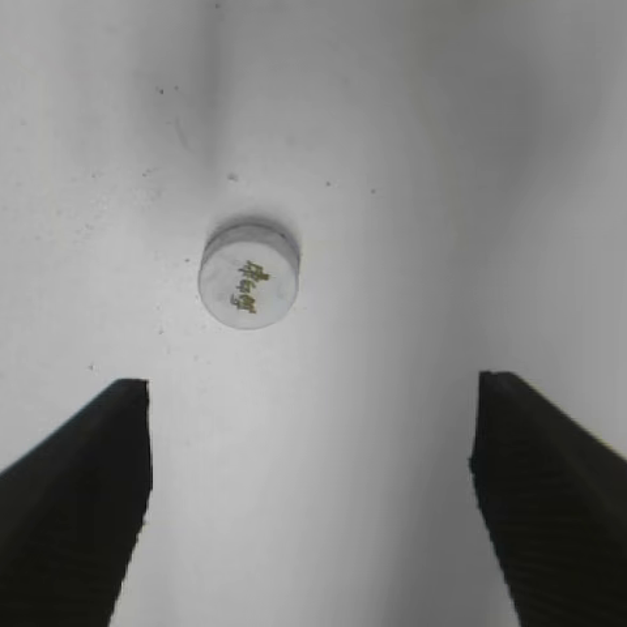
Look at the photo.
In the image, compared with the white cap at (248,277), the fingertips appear lower.
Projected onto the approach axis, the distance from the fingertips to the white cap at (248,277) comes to 6.7 cm.
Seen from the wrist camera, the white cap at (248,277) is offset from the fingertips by 1.8 cm to the left.
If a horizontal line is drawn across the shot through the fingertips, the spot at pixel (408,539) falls below it.
